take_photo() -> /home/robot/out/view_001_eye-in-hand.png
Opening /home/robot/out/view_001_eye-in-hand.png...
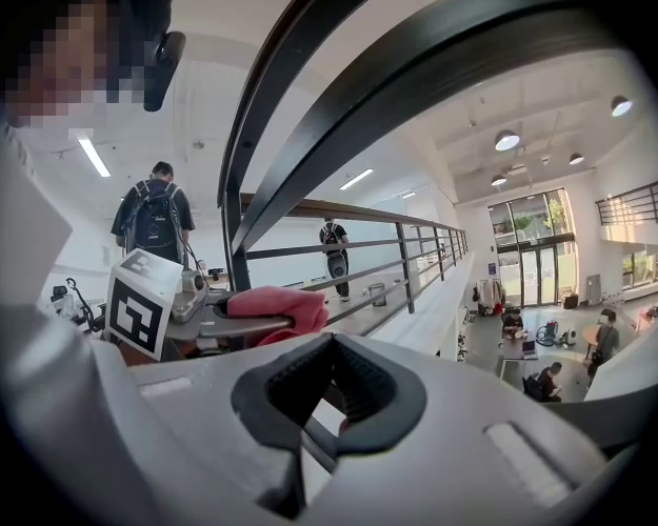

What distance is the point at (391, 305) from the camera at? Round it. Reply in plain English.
Seen from the camera, the point at (391, 305) lies at a depth of 2.03 meters.
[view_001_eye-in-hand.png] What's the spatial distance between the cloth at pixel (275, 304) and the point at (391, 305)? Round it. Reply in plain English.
The distance of the cloth at pixel (275, 304) from the point at (391, 305) is about 2.13 meters.
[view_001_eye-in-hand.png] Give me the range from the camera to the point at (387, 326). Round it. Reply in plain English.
The estimated depth of the point at (387, 326) from the camera is 1.19 meters.
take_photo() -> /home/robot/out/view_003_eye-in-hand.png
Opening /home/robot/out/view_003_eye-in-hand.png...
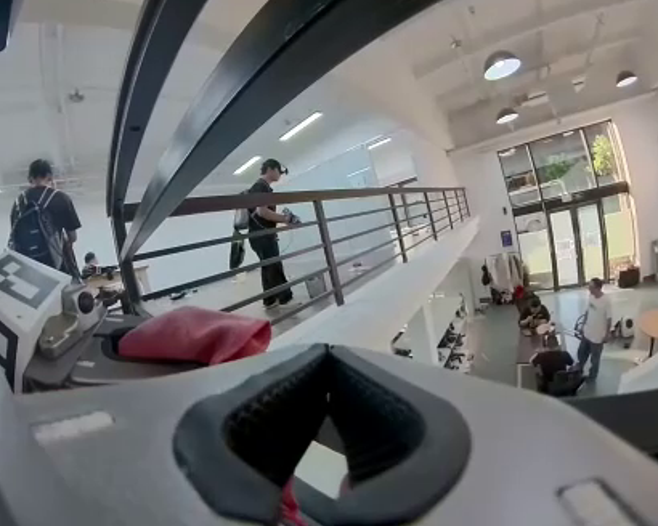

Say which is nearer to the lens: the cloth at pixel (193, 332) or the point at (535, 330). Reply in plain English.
Between the cloth at pixel (193, 332) and the point at (535, 330), the lens is nearest to the cloth at pixel (193, 332).
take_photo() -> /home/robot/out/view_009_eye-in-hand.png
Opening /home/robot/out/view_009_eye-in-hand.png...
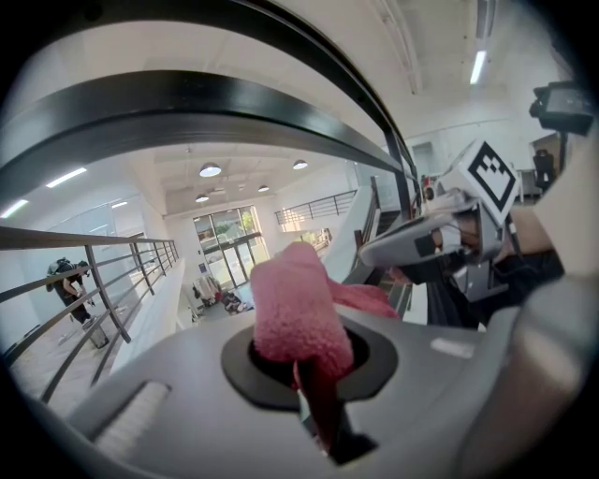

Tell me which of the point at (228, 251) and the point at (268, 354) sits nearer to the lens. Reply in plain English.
The point at (228, 251) and the point at (268, 354) differ in depth, and the closer of them is the point at (268, 354).
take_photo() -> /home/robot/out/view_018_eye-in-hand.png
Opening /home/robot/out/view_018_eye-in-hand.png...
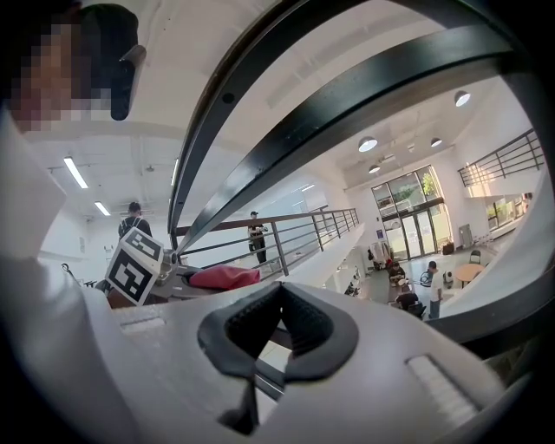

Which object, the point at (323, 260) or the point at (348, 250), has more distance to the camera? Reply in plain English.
Of the point at (323, 260) and the point at (348, 250), the more distant from the viewpoint is the point at (348, 250).
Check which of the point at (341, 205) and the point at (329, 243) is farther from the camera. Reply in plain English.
Seen from the camera, of the point at (341, 205) and the point at (329, 243) the further one is the point at (341, 205).
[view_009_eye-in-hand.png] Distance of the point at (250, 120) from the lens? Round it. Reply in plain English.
Looking through the camera, the point at (250, 120) is about 0.07 meters away.
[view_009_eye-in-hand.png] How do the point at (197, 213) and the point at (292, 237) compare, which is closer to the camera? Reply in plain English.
In the depth comparison of the point at (197, 213) and the point at (292, 237), the closer one is the point at (197, 213).
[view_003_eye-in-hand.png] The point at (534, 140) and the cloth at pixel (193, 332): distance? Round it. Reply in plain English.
The segment joining the point at (534, 140) and the cloth at pixel (193, 332) has a length of 7.56 meters.
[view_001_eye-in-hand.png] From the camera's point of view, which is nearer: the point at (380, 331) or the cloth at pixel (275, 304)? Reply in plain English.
For the point at (380, 331) versus the cloth at pixel (275, 304), closer to the camera is the cloth at pixel (275, 304).
